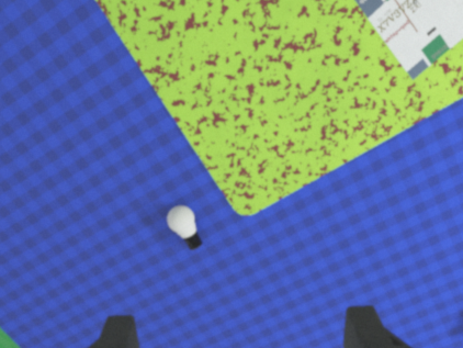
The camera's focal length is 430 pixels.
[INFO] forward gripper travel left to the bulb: 15.7 cm
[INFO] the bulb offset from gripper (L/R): 3.6 cm left
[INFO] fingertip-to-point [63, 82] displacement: 11.6 cm left / 6.4 cm up / 18.1 cm forward
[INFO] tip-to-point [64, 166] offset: 12.5 cm left / 0.6 cm up / 18.0 cm forward
